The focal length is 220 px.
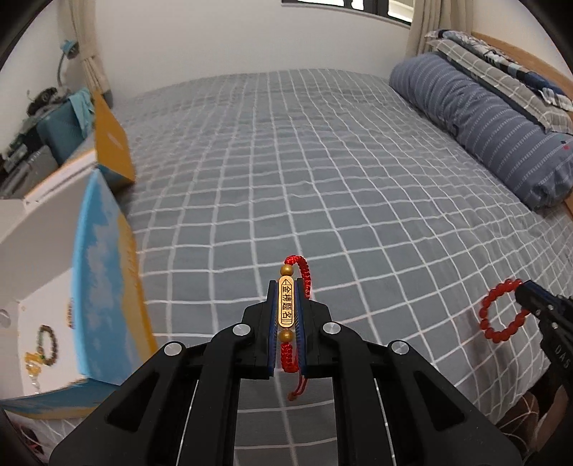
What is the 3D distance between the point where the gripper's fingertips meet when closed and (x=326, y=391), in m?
0.107

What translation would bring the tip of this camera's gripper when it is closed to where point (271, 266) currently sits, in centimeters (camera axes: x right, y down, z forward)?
(-1.3, -0.1, 10.4)

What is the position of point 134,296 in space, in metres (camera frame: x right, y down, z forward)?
(-0.154, 0.062, 0.180)

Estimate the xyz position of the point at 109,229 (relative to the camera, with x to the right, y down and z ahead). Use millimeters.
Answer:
(-183, -5, 176)

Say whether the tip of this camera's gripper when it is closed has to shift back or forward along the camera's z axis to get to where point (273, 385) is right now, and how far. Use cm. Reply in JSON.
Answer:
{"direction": "forward", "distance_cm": 2.7}

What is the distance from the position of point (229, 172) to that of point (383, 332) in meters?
0.334

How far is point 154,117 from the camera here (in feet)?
2.184

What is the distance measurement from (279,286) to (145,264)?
8.25 inches

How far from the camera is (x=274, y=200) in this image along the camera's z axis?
31.0 cm

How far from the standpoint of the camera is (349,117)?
587 millimetres

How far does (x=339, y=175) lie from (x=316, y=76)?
0.759 m

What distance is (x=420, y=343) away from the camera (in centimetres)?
17.1

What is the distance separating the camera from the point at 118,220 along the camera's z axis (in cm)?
21.5

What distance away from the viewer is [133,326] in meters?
0.146

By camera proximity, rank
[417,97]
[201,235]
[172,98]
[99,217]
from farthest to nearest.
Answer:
[172,98]
[417,97]
[201,235]
[99,217]

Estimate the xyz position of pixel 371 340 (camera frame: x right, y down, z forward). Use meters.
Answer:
(0.082, 0.099, 0.180)

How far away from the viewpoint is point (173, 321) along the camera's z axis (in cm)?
19.1

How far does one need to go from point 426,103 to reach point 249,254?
891mm

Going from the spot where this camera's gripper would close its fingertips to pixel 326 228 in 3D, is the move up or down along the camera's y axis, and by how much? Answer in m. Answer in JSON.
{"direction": "up", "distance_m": 0.043}

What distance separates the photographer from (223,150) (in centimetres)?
43.0

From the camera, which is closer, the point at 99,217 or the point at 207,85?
the point at 99,217

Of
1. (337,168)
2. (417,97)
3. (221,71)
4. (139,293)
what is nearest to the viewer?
(139,293)

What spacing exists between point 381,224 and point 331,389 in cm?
21.0

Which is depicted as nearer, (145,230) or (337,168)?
(145,230)

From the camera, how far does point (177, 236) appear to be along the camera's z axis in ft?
0.861

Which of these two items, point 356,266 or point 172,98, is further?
point 172,98

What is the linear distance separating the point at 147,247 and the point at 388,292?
0.298 m
